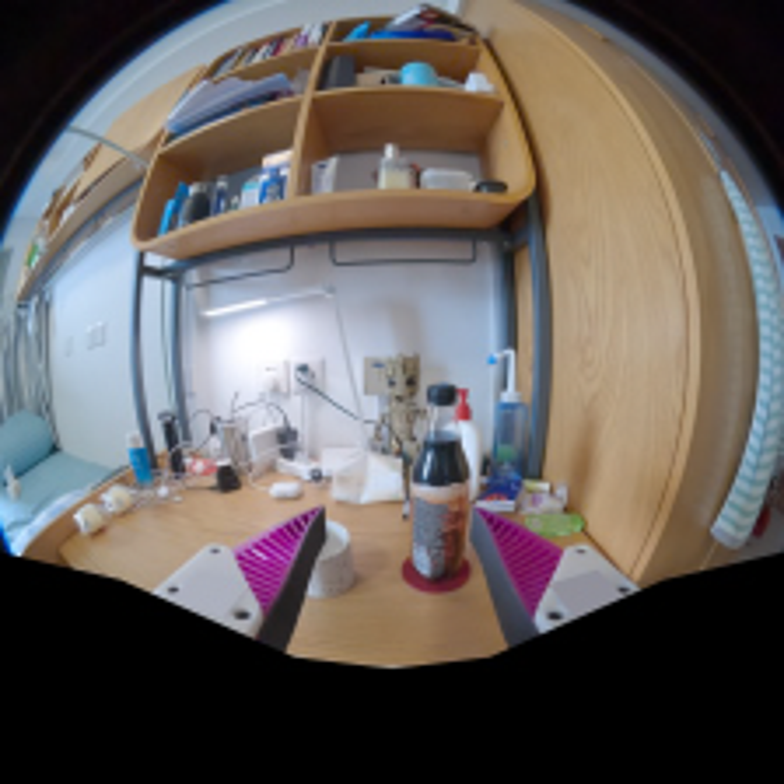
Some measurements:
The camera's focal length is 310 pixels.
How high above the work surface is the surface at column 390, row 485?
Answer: ~31 millimeters.
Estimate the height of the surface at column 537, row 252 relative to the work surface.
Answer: ~437 millimeters.
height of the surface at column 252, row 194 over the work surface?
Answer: ~597 millimeters.
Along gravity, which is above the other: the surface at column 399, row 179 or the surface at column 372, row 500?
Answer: The surface at column 399, row 179.
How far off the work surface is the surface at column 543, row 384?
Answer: ~193 millimeters.
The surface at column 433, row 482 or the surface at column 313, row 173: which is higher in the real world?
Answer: The surface at column 313, row 173.
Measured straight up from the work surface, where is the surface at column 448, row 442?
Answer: ~184 millimeters.
